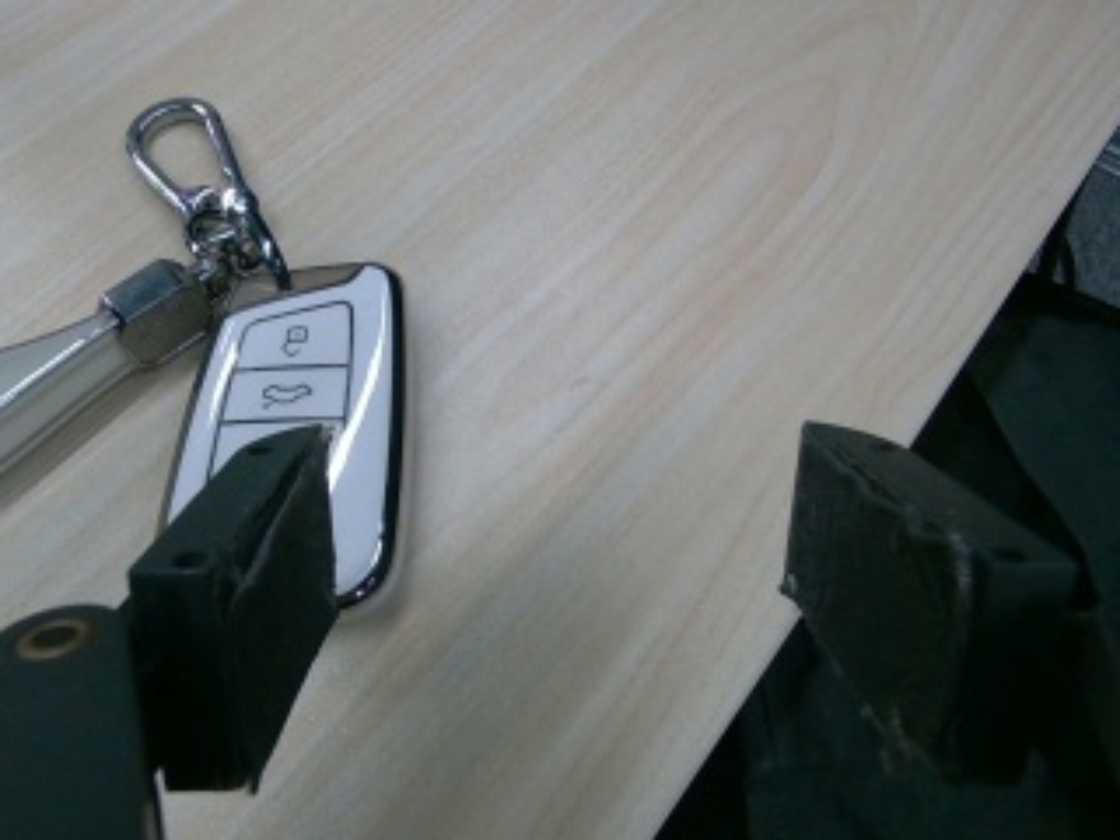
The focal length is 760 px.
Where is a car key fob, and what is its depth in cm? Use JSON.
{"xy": [306, 365], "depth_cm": 13.4}
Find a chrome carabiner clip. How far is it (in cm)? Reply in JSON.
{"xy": [229, 236], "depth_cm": 15.3}
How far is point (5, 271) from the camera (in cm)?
15.8
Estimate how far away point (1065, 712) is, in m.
0.063
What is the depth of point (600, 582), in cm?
13.6
